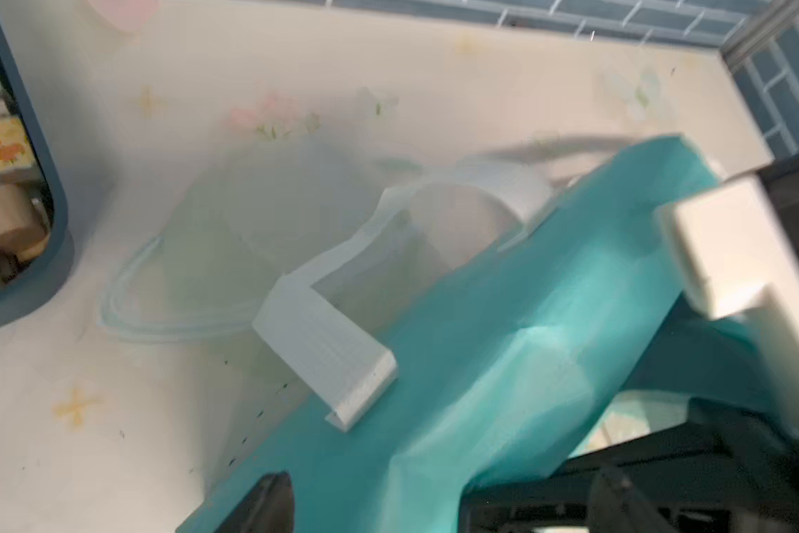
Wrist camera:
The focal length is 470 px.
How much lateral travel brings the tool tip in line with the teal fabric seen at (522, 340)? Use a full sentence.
The side offset from the fingertips to the teal fabric seen at (522, 340) works out to 2.7 cm to the right.

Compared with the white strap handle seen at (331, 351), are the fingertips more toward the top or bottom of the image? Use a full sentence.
The fingertips are closer to the bottom edge than the white strap handle seen at (331, 351).

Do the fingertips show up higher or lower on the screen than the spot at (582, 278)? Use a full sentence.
In the image, the fingertips appear lower than the spot at (582, 278).

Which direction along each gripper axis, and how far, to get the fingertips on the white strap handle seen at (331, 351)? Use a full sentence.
The hand-frame displacement from the fingertips to the white strap handle seen at (331, 351) is 3.8 cm to the left, 2.6 cm down and 6.3 cm forward.

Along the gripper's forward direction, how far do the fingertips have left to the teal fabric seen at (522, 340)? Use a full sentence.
The gripper's remaining advance to be level with the teal fabric seen at (522, 340) is 5.7 cm.

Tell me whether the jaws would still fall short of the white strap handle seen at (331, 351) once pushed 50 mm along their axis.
yes

